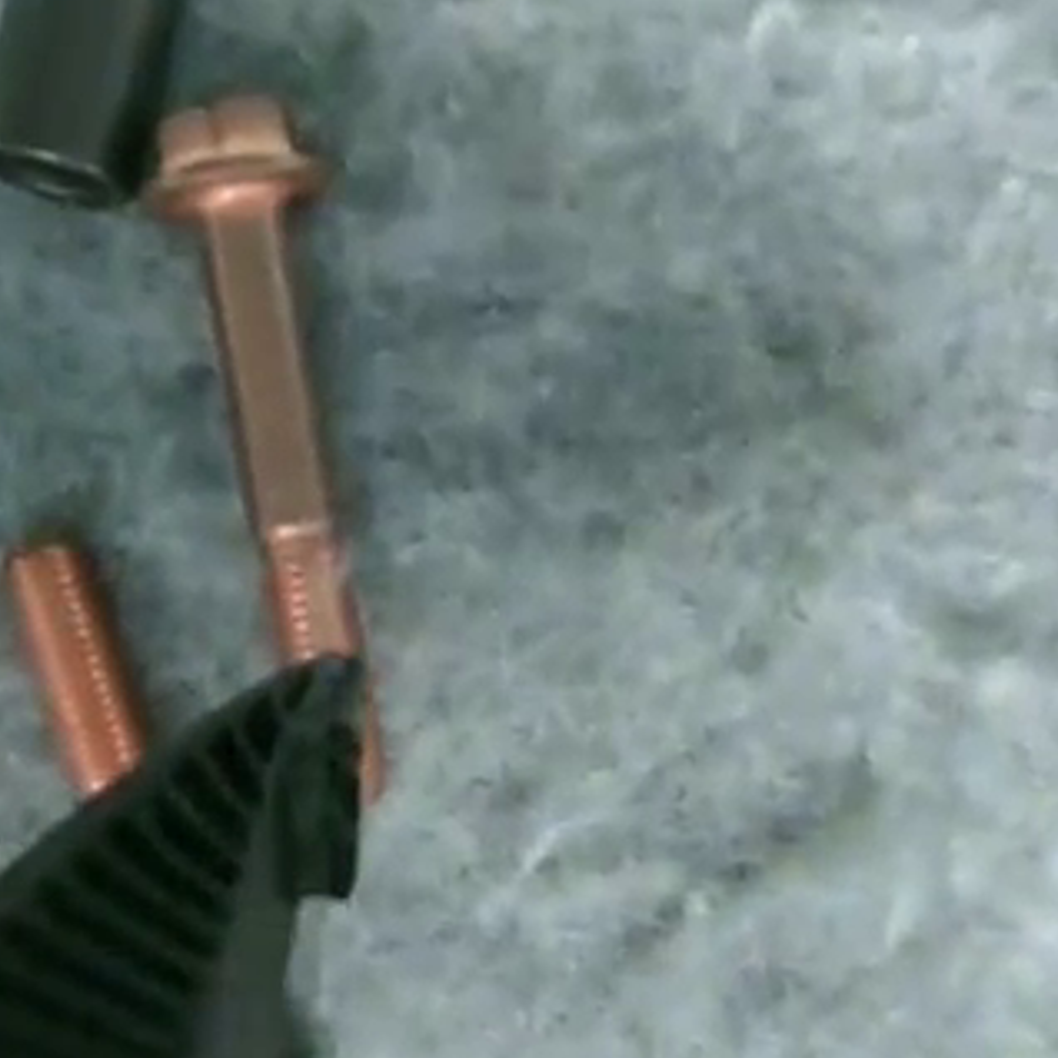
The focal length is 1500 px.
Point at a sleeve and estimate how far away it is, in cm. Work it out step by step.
Position in the image: (91, 21)
Endpoints: (3, 4), (174, 47)
Apparent size = √((174 − 3)² + (47 − 4)²) = 176 px
Physical size ≈ 1.8 cm
Depth = focal length × physical size ÷ apparent size = 1500 × 1.8 ÷ 176 = 15.3 cm
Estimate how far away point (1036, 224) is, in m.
0.168
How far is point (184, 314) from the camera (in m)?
0.164
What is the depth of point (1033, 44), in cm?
17.1
